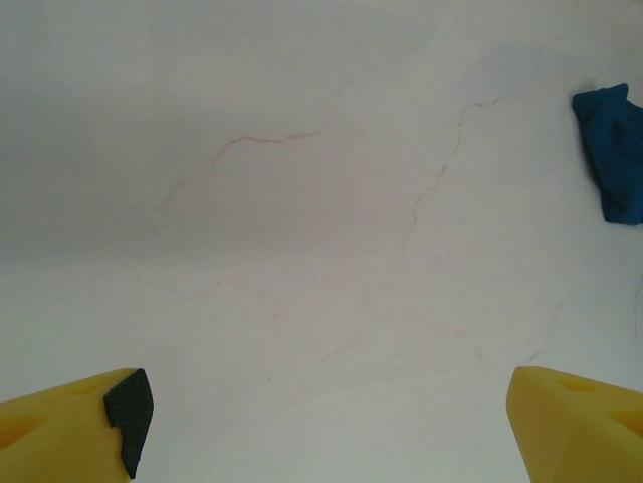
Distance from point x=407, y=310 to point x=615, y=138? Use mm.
The vector from point x=615, y=138 to point x=407, y=310 has a length of 327 millimeters.
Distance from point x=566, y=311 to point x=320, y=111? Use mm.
The vector from point x=320, y=111 to point x=566, y=311 has a length of 286 millimeters.
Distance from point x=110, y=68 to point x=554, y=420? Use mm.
The vector from point x=554, y=420 to point x=110, y=68 has a length of 310 millimeters.
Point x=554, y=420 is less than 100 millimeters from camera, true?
Yes
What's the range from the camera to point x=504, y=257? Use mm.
Looking through the camera, point x=504, y=257 is about 352 millimeters away.
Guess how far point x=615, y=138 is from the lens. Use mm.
Point x=615, y=138 has a depth from the camera of 425 millimeters.
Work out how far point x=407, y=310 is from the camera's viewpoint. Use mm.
The distance between the lens and point x=407, y=310 is 300 millimeters.
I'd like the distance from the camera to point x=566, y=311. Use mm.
The range from the camera to point x=566, y=311 is 361 millimeters.
